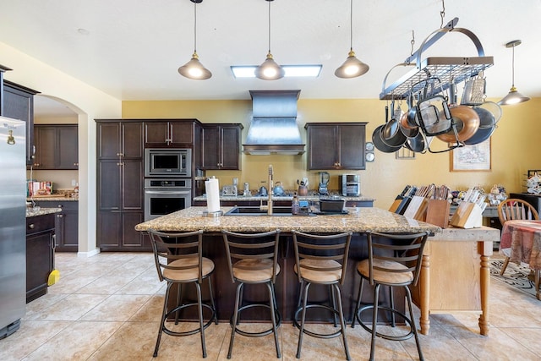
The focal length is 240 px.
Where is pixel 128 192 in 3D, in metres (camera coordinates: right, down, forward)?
(-2.45, 0.20, 4.21)

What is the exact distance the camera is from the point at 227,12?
231cm

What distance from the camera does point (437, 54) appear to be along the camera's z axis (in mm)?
3086

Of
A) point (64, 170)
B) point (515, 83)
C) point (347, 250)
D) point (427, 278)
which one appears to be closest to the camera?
point (347, 250)

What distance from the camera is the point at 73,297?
269cm

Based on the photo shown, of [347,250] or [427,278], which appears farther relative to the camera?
[427,278]

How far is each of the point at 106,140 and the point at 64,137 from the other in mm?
1351

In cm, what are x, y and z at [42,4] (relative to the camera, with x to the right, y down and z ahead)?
(-208, -161, 222)

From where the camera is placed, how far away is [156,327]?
216cm

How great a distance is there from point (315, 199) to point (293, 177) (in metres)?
0.99

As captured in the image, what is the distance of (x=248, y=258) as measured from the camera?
5.59 feet

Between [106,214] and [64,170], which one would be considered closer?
[106,214]

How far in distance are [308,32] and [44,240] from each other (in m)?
3.73

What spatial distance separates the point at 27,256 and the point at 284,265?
8.82 feet

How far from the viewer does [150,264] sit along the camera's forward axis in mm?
3707

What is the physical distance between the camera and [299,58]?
319 cm

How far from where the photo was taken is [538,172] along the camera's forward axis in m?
4.45

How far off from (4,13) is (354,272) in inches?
161

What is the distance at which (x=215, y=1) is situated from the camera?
217 centimetres

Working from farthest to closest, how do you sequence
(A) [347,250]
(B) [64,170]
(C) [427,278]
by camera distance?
(B) [64,170], (C) [427,278], (A) [347,250]

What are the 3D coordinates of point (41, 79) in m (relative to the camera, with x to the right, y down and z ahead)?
(-3.12, -1.37, 3.32)

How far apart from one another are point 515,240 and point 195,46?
417 cm

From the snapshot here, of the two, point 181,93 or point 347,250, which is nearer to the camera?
point 347,250
